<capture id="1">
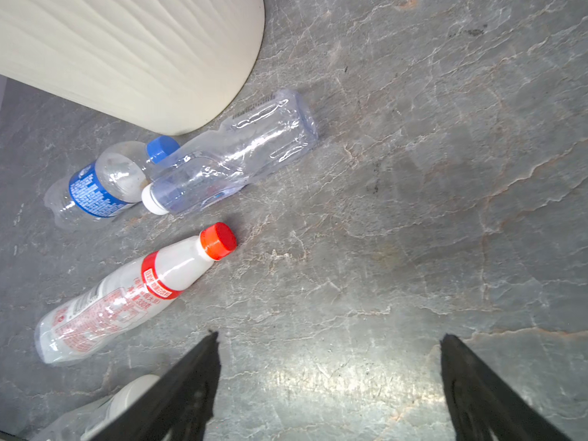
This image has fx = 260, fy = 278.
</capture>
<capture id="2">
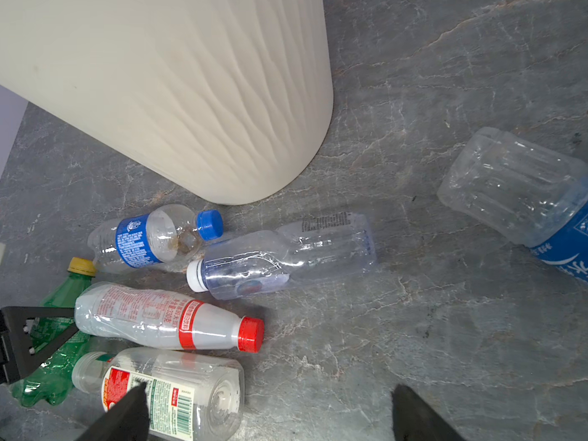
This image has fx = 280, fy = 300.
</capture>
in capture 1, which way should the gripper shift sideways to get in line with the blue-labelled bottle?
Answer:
Left
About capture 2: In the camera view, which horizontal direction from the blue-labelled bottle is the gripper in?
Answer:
Left
